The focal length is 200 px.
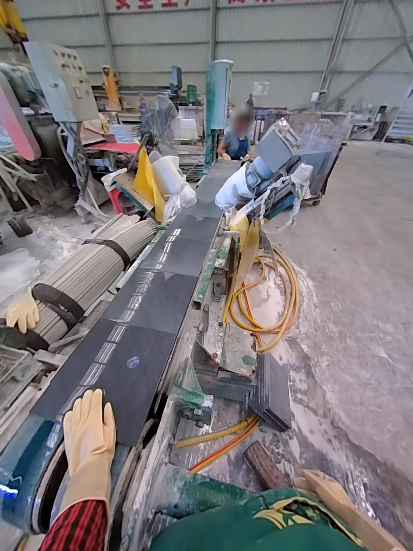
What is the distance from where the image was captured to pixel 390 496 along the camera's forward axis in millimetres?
927

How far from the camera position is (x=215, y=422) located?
1.111m

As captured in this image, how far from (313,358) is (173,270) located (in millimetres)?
1243

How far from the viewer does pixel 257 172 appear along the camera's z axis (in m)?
1.290

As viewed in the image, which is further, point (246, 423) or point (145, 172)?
point (145, 172)

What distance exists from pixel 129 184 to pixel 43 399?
1.267m

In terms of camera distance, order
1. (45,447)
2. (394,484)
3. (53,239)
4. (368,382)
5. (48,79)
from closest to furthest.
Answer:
(45,447) → (394,484) → (368,382) → (48,79) → (53,239)

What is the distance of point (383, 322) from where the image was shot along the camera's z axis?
1746 mm

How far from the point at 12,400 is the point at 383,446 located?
1.692m

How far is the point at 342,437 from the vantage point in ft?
3.601

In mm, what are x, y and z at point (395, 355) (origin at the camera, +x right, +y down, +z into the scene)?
(1459, 618, 1523)

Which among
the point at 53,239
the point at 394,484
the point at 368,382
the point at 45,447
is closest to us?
the point at 45,447

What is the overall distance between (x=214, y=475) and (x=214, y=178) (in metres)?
2.213

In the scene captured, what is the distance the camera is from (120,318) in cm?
75.0

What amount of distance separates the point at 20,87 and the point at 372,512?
3.736 metres

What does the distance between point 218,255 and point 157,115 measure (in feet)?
5.871

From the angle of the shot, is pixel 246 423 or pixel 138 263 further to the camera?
pixel 246 423

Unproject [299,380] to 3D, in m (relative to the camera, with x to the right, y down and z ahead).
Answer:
(0.622, 0.706, 1.323)

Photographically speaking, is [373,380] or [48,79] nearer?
[373,380]

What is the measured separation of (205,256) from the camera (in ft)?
3.403

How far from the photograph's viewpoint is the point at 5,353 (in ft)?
1.917

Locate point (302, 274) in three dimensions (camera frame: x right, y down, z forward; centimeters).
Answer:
(105.0, -1.5, 214.6)

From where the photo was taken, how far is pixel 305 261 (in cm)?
225.7
